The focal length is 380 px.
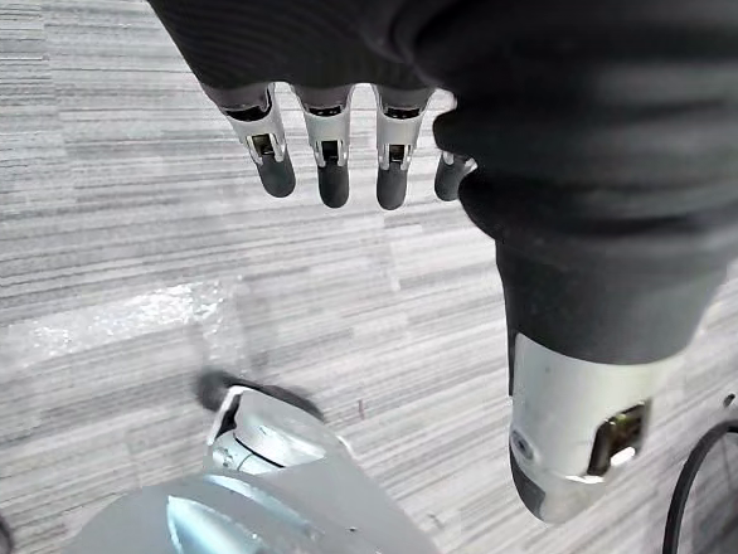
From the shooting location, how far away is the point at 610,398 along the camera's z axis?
6.4 centimetres

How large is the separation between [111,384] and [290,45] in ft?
1.847

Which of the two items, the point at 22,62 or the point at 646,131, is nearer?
the point at 646,131

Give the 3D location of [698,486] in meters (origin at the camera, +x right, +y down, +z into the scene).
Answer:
(0.918, 0.584, 1.015)

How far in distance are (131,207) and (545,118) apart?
58.8cm

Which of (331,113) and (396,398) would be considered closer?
(331,113)

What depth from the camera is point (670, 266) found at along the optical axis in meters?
0.051

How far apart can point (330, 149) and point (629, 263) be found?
0.456 ft

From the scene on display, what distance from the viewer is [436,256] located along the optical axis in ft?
2.221

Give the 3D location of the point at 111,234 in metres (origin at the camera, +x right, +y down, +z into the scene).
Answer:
(-0.340, -0.055, 0.513)

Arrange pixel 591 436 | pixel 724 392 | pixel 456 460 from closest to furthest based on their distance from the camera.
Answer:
pixel 591 436 < pixel 456 460 < pixel 724 392

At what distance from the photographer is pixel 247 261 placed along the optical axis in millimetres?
565

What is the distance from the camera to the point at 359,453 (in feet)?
1.983

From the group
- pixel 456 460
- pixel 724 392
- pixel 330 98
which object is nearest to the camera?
pixel 330 98

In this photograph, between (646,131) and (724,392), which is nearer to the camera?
(646,131)

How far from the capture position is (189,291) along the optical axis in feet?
1.769

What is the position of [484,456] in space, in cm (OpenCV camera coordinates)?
(21.6, 33.6, 69.4)

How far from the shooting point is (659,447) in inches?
35.49

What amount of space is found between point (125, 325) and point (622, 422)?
58.1 centimetres

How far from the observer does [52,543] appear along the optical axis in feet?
1.512

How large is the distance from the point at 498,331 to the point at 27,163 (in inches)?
29.86

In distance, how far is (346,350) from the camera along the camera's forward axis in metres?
0.612

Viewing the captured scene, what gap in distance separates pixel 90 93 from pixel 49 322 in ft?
0.992
